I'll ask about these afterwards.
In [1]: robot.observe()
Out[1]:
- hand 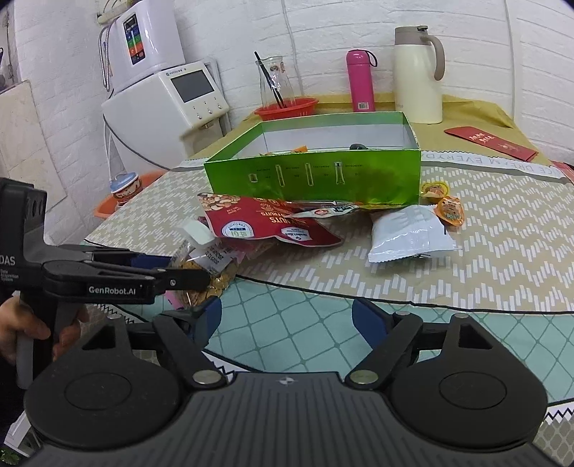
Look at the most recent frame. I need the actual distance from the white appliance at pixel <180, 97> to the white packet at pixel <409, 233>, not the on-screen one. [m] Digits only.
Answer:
0.762
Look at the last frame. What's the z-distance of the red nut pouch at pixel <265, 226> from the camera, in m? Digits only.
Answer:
0.239
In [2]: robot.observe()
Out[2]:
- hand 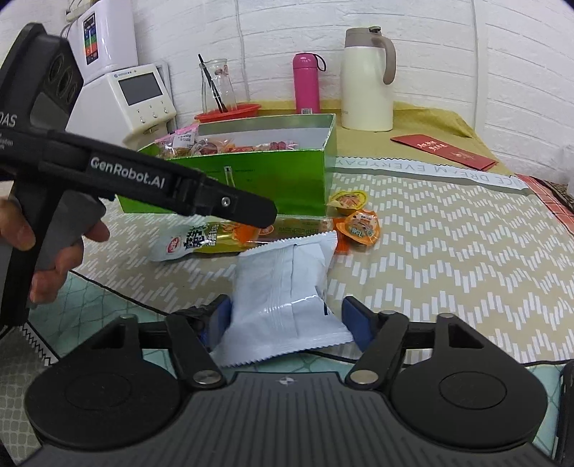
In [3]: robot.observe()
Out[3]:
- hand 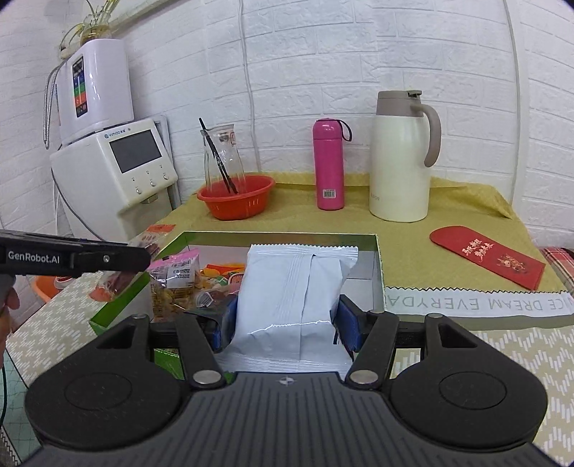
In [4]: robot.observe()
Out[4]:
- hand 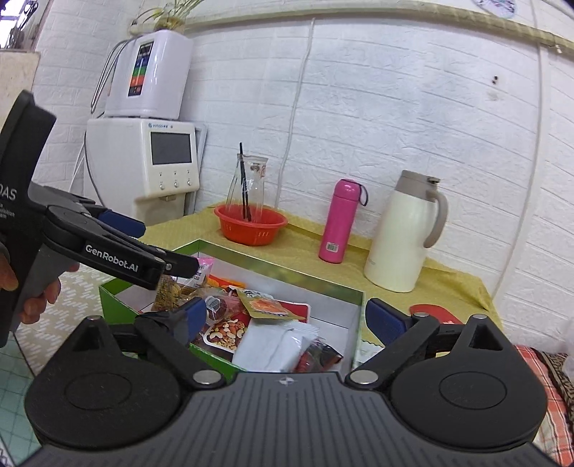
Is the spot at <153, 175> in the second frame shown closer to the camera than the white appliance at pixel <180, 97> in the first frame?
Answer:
Yes.
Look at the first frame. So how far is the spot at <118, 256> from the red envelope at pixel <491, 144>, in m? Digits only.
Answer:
0.651
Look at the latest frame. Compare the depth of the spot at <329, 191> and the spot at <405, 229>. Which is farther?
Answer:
spot at <329, 191>
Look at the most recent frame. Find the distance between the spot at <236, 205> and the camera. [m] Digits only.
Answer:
0.671
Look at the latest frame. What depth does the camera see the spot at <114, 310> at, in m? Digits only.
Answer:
0.236
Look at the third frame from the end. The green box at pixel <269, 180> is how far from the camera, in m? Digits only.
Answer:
0.253
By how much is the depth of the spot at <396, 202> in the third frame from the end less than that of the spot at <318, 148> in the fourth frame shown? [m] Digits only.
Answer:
0.400
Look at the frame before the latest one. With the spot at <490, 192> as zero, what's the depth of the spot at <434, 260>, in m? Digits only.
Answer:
-0.120
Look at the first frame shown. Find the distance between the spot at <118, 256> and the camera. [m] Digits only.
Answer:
0.222
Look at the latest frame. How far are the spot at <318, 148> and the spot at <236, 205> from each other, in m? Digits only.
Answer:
0.262
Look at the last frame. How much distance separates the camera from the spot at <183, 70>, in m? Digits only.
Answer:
0.681
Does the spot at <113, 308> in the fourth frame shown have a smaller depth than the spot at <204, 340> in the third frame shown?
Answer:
No.
